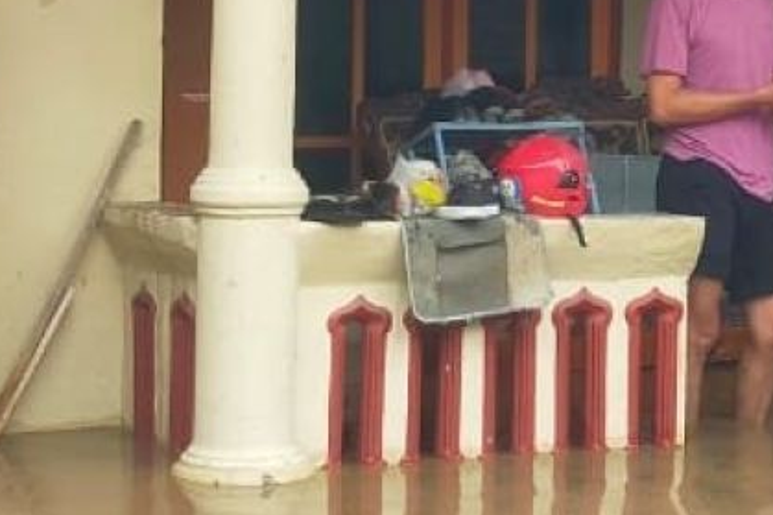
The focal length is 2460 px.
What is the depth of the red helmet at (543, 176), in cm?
779.7
